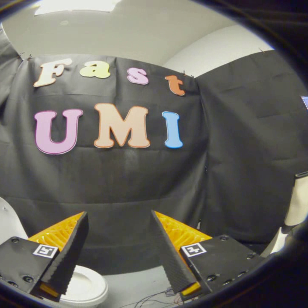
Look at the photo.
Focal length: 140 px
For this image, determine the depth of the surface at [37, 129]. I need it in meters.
0.571 meters

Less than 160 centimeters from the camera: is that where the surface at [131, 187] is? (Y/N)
Y

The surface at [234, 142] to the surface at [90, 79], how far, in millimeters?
1135 millimeters

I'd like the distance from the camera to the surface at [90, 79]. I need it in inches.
28.3 inches

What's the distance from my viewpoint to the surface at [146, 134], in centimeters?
83.9 centimeters

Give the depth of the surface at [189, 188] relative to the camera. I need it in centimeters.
95.6 centimeters

